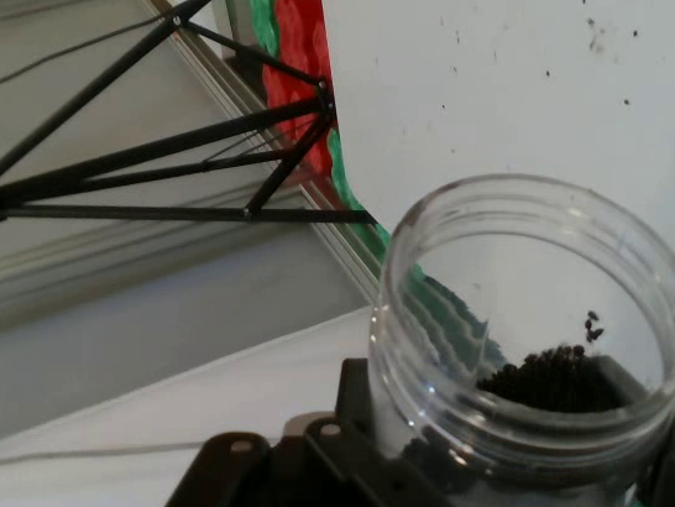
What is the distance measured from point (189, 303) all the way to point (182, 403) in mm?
195

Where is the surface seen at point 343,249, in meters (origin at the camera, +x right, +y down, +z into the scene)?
(0.008, -0.006, 1.025)

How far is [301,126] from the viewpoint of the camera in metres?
1.126

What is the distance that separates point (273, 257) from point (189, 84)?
30.37 inches

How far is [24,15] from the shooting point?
2306 mm

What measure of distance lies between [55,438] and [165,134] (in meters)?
0.826

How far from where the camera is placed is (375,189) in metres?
0.786

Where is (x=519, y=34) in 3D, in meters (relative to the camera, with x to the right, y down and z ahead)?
(0.111, -0.134, 0.460)

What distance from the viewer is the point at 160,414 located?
0.889m

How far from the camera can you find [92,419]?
0.888 m

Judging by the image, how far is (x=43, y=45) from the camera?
82.35 inches

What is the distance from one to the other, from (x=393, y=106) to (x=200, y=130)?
33.3cm

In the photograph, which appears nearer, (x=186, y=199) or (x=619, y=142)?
(x=619, y=142)

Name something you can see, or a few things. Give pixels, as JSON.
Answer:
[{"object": "jar", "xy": [535, 339]}]

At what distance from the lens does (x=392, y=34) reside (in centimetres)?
63.0

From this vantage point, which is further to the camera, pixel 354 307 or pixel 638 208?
pixel 354 307

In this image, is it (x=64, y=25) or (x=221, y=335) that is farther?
(x=64, y=25)

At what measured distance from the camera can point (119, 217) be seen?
85.4 centimetres
